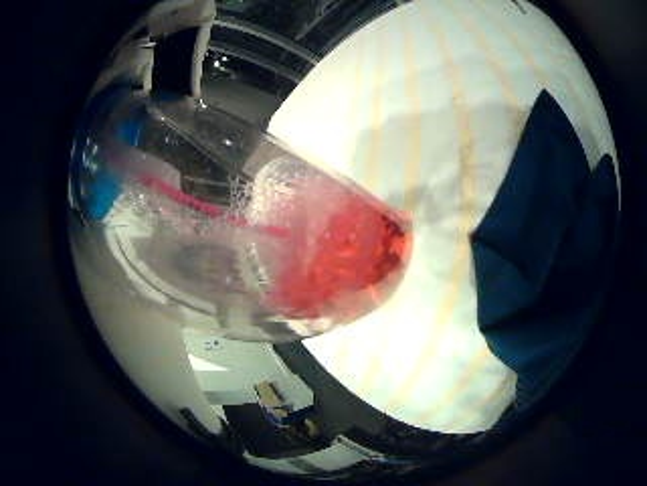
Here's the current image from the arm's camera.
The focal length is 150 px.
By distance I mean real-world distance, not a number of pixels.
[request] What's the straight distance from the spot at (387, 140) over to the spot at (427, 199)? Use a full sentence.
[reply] A string stretched from the spot at (387, 140) to the spot at (427, 199) would measure 4.3 in.
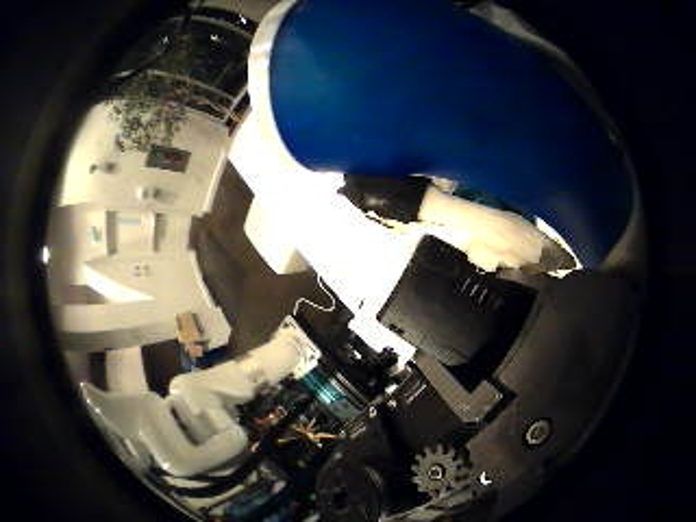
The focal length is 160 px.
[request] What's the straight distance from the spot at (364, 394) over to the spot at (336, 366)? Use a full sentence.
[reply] A string stretched from the spot at (364, 394) to the spot at (336, 366) would measure 4.0 in.
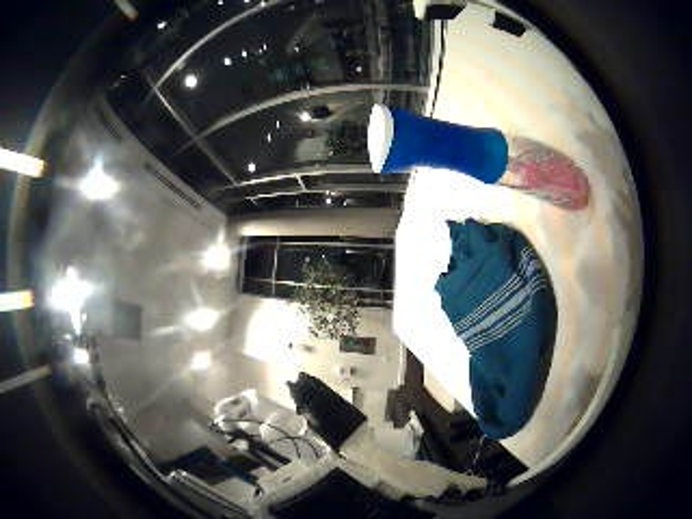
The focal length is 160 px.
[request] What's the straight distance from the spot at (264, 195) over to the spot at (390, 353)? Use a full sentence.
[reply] A string stretched from the spot at (264, 195) to the spot at (390, 353) would measure 159.3 in.
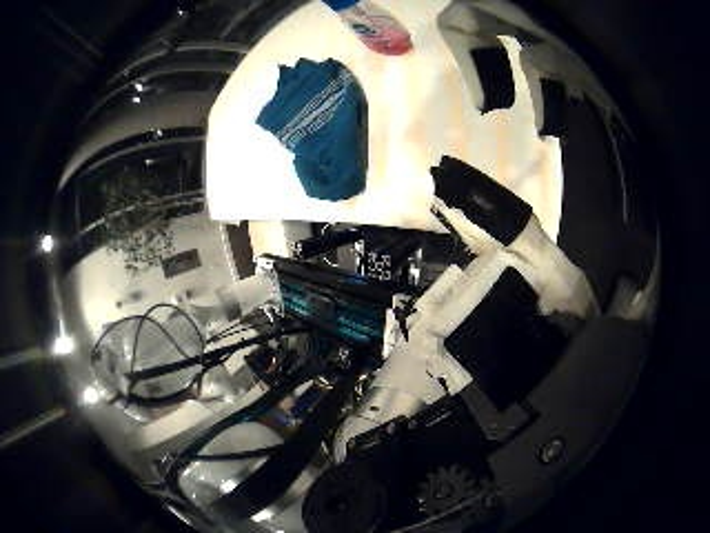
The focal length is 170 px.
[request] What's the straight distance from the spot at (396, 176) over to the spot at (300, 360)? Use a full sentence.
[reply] A string stretched from the spot at (396, 176) to the spot at (300, 360) would measure 25.4 in.
